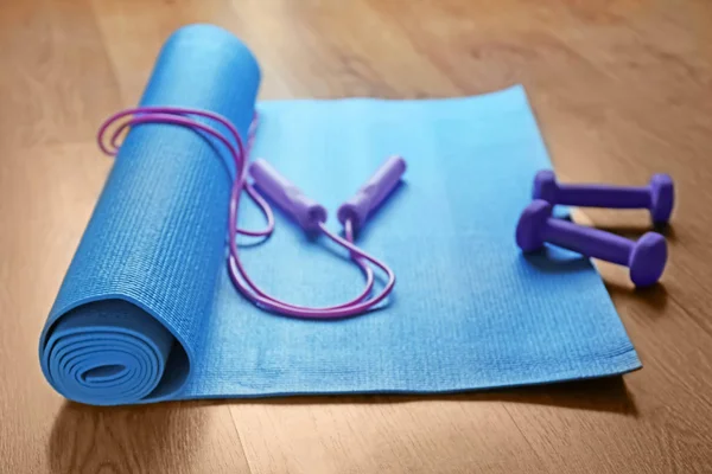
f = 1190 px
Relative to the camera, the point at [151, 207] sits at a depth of 1.1 meters.
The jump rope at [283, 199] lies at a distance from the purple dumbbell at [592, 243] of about 0.3 meters.
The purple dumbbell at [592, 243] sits 1.2 meters from the camera.
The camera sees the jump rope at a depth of 1.3 meters.
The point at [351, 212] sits 1.3 meters from the camera.
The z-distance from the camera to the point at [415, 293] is 1.2 meters.
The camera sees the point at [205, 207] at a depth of 1.2 meters.
